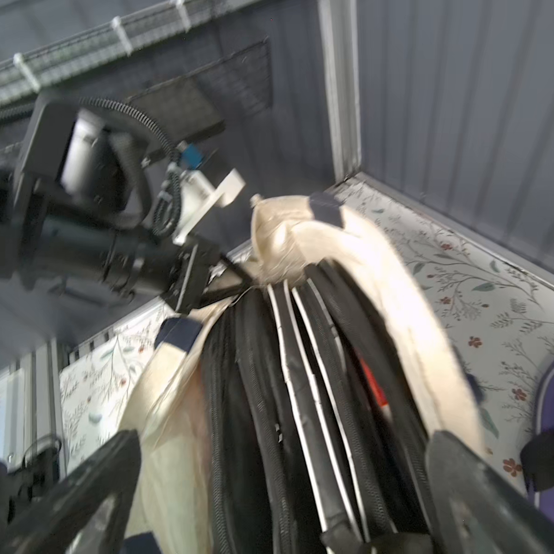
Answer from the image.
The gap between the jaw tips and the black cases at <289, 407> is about 7.2 in.
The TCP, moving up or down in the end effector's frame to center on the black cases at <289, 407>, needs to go 5.1 in down.
